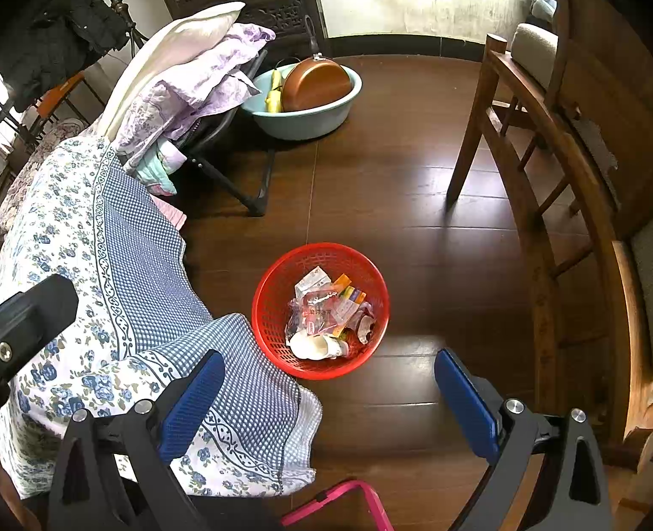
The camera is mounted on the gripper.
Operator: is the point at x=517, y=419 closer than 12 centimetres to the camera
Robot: yes
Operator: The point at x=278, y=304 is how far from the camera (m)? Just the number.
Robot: 0.45
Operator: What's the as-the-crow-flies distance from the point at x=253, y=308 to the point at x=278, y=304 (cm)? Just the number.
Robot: 6
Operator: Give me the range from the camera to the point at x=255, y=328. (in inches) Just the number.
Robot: 15
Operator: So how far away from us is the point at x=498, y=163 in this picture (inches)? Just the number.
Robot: 13
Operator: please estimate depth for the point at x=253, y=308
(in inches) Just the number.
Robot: 16
